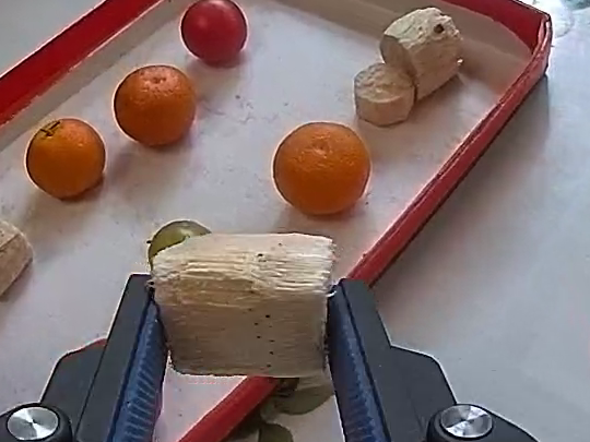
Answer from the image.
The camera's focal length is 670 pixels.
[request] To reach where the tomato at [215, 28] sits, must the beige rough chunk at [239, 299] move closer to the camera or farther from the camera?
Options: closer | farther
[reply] farther
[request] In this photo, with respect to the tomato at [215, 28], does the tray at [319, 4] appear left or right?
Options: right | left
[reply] right
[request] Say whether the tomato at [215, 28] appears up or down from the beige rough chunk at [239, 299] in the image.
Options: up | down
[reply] up
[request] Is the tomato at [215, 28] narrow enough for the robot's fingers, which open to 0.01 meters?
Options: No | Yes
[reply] No
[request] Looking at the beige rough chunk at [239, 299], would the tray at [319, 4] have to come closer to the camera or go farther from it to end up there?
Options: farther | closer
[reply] closer
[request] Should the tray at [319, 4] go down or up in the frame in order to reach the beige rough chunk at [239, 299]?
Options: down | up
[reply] down
